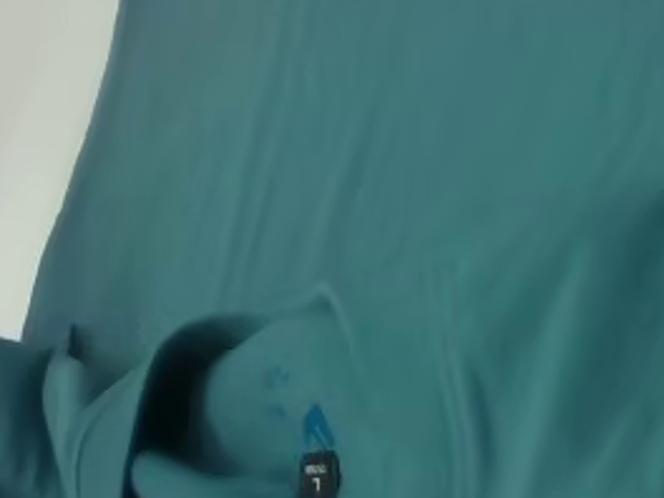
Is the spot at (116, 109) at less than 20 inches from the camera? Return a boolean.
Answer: False
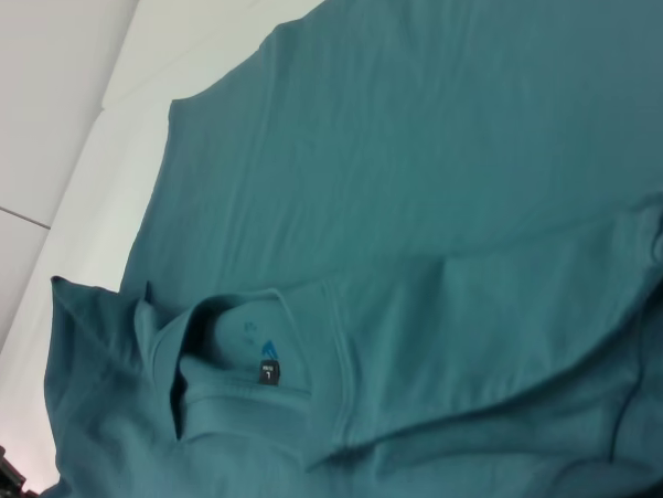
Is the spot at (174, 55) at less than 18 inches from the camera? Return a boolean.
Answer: False
